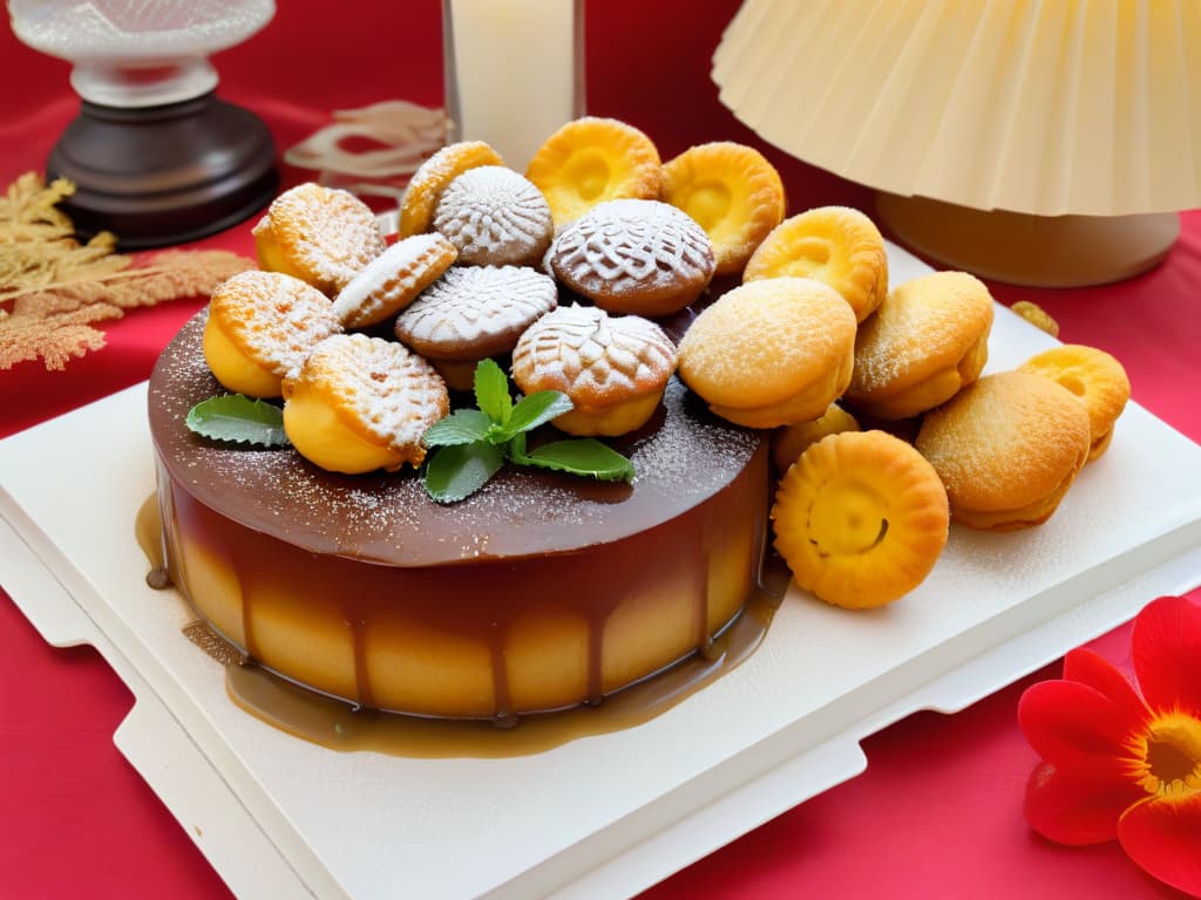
Does the mint leaf sprig at (x=507, y=441) lie beyond 39 cm of the camera?
Yes.
Tell me the distance from the viewpoint to the round shortbread cookie at (x=476, y=311). Report lengths in cm.
60.2 cm.
Given the spot at pixel (x=97, y=308) and the round chocolate glazed cake at (x=461, y=561), return the one farther from the camera.
The spot at pixel (x=97, y=308).
Give the 3D distance separating the round shortbread cookie at (x=476, y=311) and the mint leaf sprig at (x=507, y=441). Report lengths in cm.
4.3 cm.
Depth to the golden fried pastry at (x=860, y=518), please. Report lengths in cm.
60.9 cm.
Estimate depth: the patterned cookie at (x=361, y=404). Report lengths in cm.
56.9 cm.
Distance, the spot at pixel (x=97, y=308) to the golden fried pastry at (x=860, y=518), in cm?
33.2 cm.
Checking: how far is the spot at pixel (x=784, y=650) from my camera right now, in cm?
61.0 cm.
